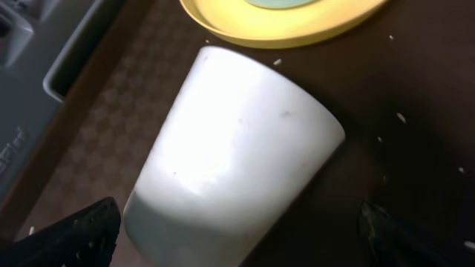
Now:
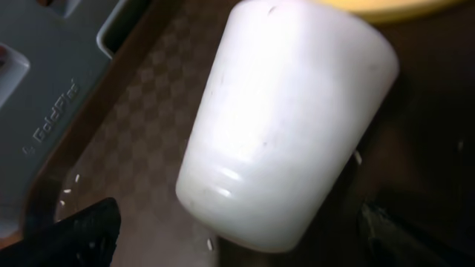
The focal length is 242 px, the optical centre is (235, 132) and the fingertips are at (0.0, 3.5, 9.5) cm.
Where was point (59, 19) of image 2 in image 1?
[3, 68]
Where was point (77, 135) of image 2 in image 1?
[29, 184]
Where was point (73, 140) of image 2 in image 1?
[24, 190]
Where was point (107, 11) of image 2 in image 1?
[53, 57]
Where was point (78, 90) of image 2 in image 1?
[26, 137]
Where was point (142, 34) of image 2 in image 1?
[92, 75]
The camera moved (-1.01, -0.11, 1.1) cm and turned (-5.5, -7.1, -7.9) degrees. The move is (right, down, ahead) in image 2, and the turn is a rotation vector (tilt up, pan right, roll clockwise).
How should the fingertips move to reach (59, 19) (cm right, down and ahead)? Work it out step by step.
Same point in image 1: (3, 68)
Lens distortion: small
Corrected for the turn = (3, 68) rotated by (5.5, 7.1, 7.9) degrees = (59, 23)
Shift in y = 23 - 19 = 4 px, too small to triangulate
Depth: about 15.8 cm
Right of the camera: about -11.6 cm
Down from the camera: about -7.5 cm
From the fingertips = (right, down, depth) - fingertips = (-11.6, -7.5, 15.8) - (0.0, 3.5, 9.5) = (-11.6, -11.0, 6.3) cm
Between the fingers? no
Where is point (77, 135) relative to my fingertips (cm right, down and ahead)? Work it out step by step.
Same point in image 1: (29, 184)
Lens distortion: small
Corrected for the turn = (29, 184) rotated by (5.5, 7.1, 7.9) degrees = (75, 133)
Shift in x = 75 - 77 = -2 px, too small to triangulate
Depth: about 18.5 cm
Right of the camera = (x - centre x) * depth / focal length = (77 - 235) * 18.5 / 242 = -12.1 cm
Down from the camera = (y - centre y) * depth / focal length = (135 - 132) * 18.5 / 242 = 0.2 cm
From the fingertips = (right, down, depth) - fingertips = (-12.1, 0.2, 18.5) - (0.0, 3.5, 9.5) = (-12.1, -3.3, 9.0) cm
Between the fingers? no
